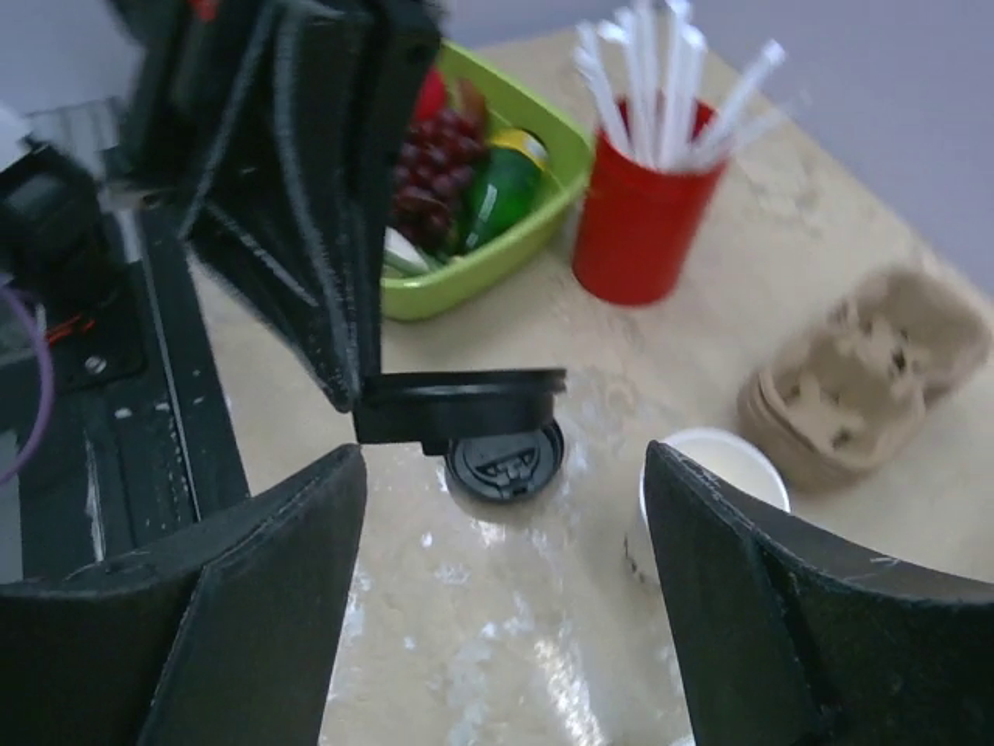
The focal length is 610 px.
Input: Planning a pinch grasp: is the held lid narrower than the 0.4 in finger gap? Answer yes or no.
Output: No.
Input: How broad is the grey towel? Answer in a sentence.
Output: I'd need a view that shows the grey towel, and this one doesn't.
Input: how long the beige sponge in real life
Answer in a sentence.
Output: I can't find the beige sponge in this picture.
